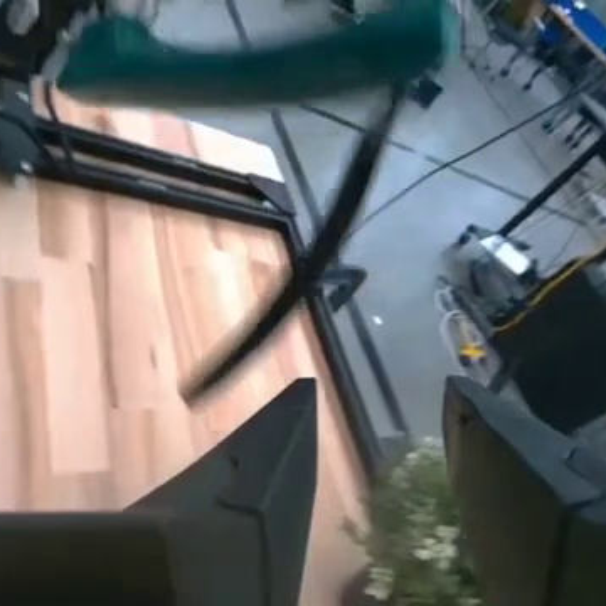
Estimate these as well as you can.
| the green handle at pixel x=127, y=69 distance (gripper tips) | 9.0 cm |
